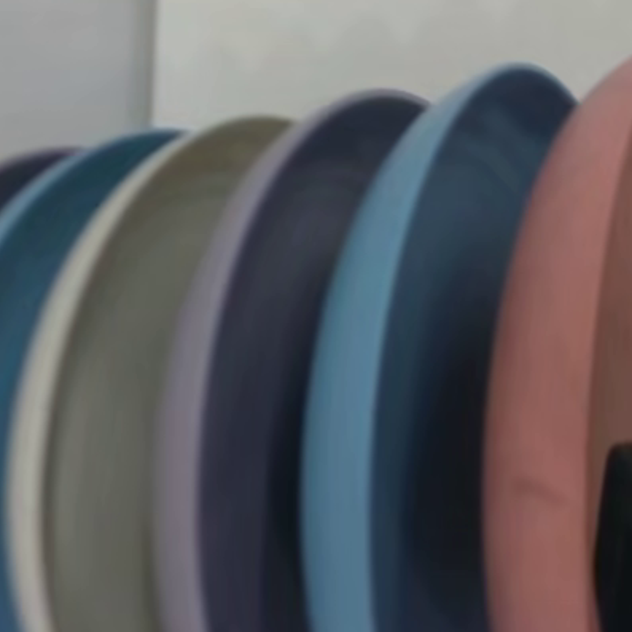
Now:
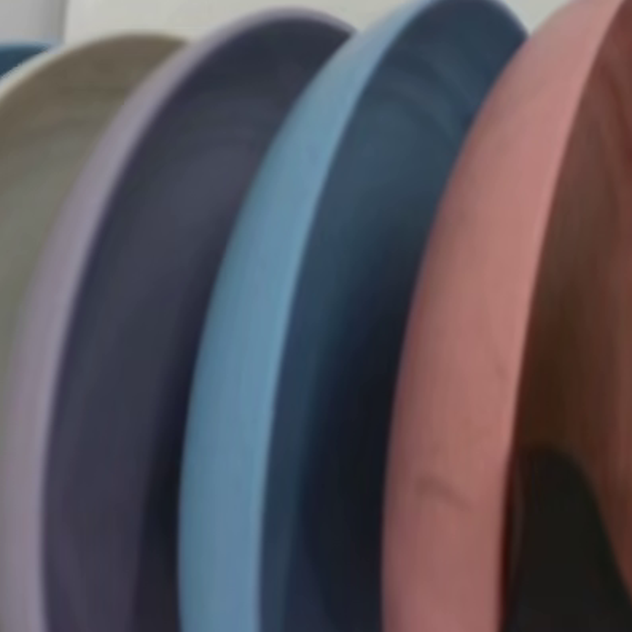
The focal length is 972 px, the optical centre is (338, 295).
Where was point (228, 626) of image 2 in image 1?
[348, 592]
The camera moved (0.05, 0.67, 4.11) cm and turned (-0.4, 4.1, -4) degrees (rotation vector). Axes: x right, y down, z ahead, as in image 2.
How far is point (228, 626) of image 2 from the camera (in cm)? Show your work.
Same point in image 1: (348, 592)
Lens distortion: small
Corrected for the turn = (348, 592) rotated by (0.4, -4.1, 4) degrees = (258, 583)
Parallax in y = 583 - 626 = -43 px
Pixels from centre = 583 - 295 = 288 px
Depth = (focal length * move down - pixels from centre * move ahead) / parallax = (972 * 0.67 - 288 * 4.11) / (-43) = (651.24 - 1183.68) / (-43) = -532.44 / (-43) = 12.4 cm
